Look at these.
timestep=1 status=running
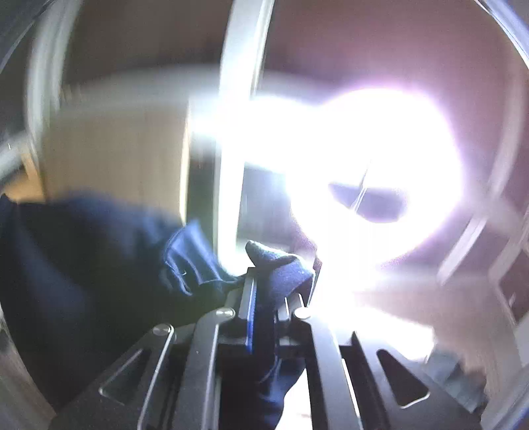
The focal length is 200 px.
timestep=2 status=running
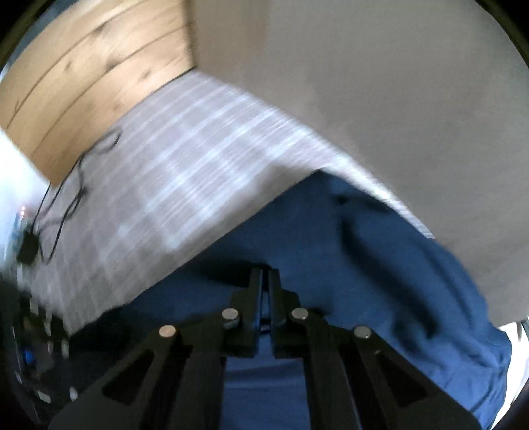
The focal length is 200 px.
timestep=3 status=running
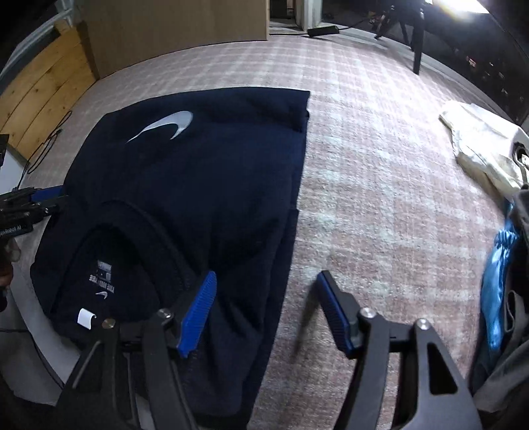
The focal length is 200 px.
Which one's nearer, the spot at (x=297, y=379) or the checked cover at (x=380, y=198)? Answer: the spot at (x=297, y=379)
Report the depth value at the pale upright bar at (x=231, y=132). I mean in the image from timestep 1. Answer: 16.2 inches
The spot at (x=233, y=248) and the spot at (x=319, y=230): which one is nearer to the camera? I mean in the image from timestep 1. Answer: the spot at (x=319, y=230)
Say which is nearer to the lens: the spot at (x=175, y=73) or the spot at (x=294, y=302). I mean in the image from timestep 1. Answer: the spot at (x=294, y=302)
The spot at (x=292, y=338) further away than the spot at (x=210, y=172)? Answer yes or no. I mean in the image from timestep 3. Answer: no
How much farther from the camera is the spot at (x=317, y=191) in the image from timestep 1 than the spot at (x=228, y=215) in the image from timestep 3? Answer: 10.8 inches
